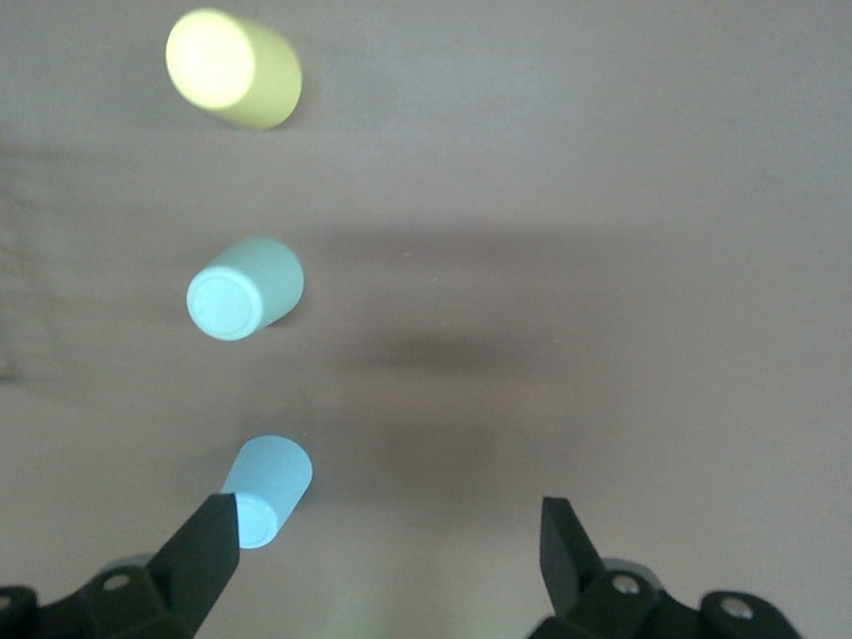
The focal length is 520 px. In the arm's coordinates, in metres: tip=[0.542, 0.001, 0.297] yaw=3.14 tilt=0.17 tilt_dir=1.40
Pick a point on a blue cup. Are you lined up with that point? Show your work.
Blue cup: at (268, 489)
Going straight down, the gripper lands at: (423, 294)
Gap right in the picture ≈ -0.133 m
Gap up in the picture ≈ -0.156 m
Picture right, in the arm's axes = (cos(yaw), sin(yaw)) = (cos(3.14), sin(3.14)) = (-1.000, 0.002)
Picture up, in the arm's axes = (-sin(yaw), cos(yaw)) = (-0.002, -1.000)
Move = gap right · picture right + gap up · picture up = -0.133 · (-1.000, 0.002) + (-0.156) · (-0.002, -1.000) = (0.133, 0.156) m
New position = tip + move = (0.542, 0.001) + (0.133, 0.156) = (0.675, 0.157) m
Distance to move = √(0.133² + 0.156²) = 0.205 m
Lined up (within 0.02 m)? 0.205 ≥ 0.02, so no
